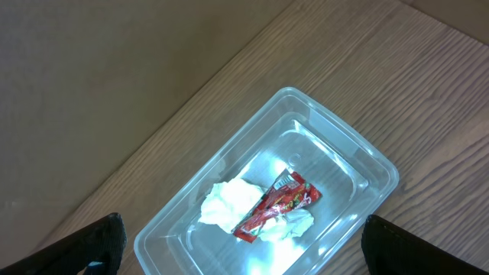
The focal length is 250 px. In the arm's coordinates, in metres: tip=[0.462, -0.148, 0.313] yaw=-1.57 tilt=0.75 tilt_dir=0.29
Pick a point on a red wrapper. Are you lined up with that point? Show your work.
Red wrapper: pixel (293, 193)
Spot straight below the gripper: (293, 213)
Error right in the picture ~ 0.001 m
Error up in the picture ~ 0.029 m
Picture right, in the arm's axes = (cos(yaw), sin(yaw)) = (cos(-1.57), sin(-1.57)) = (0.001, -1.000)
Picture up, in the arm's axes = (-sin(yaw), cos(yaw)) = (1.000, 0.001)
Move = error right * picture right + error up * picture up = 0.001 * (0.001, -1.000) + 0.029 * (1.000, 0.001) = (0.029, -0.001) m
Goal = tip + move = (0.462, -0.148) + (0.029, -0.001) = (0.491, -0.149) m
Length of the move = sqrt(0.029**2 + (-0.001)**2) = 0.029 m
Lined up (within 0.02 m)? 0.029 >= 0.02, so no
